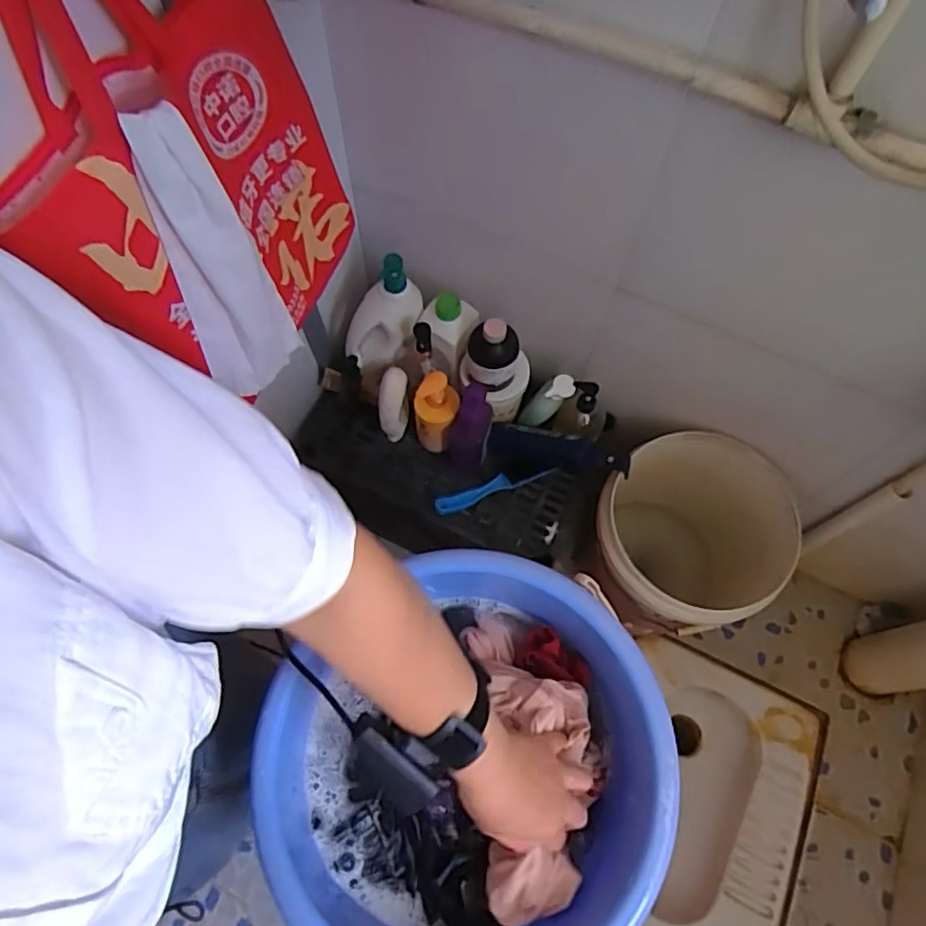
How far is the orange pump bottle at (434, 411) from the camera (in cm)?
105.1
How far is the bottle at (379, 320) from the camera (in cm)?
99.2
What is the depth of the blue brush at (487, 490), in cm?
109.4
